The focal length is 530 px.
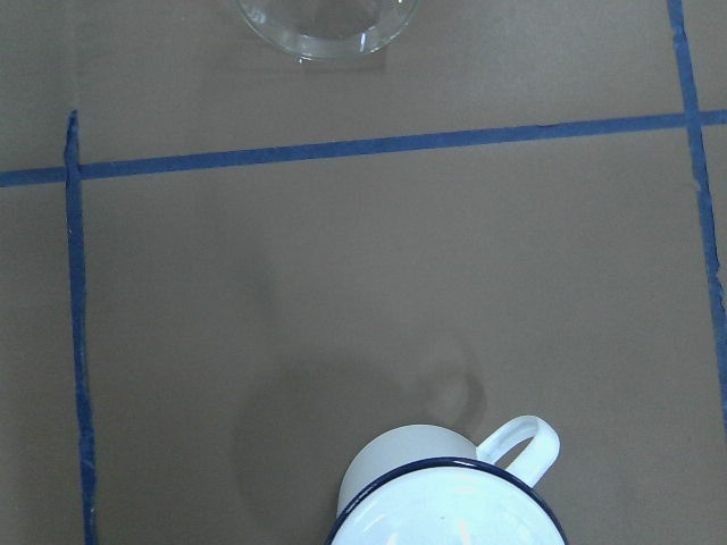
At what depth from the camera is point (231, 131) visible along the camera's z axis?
0.33 metres

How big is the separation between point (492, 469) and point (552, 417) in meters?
0.12

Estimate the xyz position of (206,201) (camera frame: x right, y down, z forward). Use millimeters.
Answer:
(-99, -46, 330)

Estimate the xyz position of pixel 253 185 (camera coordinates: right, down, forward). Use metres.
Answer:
(-0.069, -0.057, 0.332)

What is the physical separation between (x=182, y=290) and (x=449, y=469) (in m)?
0.20

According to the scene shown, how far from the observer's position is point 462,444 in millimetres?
304

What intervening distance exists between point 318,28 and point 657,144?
0.23 m

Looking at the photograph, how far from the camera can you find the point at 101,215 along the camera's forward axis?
12.94 inches

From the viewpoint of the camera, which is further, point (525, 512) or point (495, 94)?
point (495, 94)

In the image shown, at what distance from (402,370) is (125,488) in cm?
18.2

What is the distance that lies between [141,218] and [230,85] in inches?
3.96

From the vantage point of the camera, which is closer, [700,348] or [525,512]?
[525,512]

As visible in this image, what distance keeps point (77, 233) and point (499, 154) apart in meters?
0.27

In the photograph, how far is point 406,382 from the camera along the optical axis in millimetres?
326

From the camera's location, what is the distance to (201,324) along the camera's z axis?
325 millimetres

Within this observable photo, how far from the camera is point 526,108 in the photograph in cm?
33.7

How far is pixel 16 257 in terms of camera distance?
32.7cm

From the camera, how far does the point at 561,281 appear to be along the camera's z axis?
1.086 feet

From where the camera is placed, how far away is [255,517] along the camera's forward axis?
31.9 cm

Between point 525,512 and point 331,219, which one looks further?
point 331,219

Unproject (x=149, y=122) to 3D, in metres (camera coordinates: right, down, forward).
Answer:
(-0.135, -0.097, 0.333)
